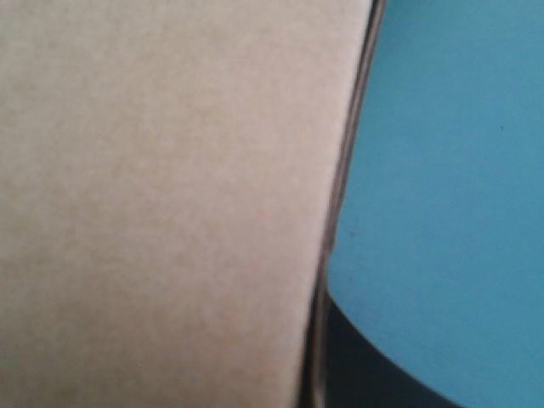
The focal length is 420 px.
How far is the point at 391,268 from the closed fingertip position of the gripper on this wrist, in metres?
0.139

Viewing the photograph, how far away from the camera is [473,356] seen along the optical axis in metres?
0.222

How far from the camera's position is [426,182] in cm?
26.1

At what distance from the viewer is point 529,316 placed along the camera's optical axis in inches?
8.96

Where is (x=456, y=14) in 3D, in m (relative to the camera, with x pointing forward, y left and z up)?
(0.302, -0.132, 0.121)

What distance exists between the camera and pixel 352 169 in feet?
0.875

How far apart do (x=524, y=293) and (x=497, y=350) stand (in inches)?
1.40

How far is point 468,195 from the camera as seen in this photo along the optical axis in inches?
10.09

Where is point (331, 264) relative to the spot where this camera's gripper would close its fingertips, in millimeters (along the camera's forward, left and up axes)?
(124, -34, -15)

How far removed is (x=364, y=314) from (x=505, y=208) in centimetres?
10.6

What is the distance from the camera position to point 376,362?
74 millimetres

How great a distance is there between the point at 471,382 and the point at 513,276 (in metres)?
0.063

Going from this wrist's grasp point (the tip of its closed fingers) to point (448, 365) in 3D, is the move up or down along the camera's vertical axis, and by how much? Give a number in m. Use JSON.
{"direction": "down", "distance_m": 0.062}

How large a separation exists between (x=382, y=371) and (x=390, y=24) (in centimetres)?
27.6

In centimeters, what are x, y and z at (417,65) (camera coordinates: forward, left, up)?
(29.0, -10.1, 8.2)

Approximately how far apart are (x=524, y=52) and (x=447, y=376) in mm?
219

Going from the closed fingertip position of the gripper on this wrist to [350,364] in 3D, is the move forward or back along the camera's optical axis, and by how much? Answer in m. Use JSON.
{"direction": "back", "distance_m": 0.049}

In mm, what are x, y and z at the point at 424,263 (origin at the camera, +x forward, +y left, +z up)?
(243, -88, -45)

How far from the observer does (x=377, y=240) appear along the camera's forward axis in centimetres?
24.9

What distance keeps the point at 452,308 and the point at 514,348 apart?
35mm

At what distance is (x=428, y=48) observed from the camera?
294 mm

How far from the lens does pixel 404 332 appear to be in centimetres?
22.9
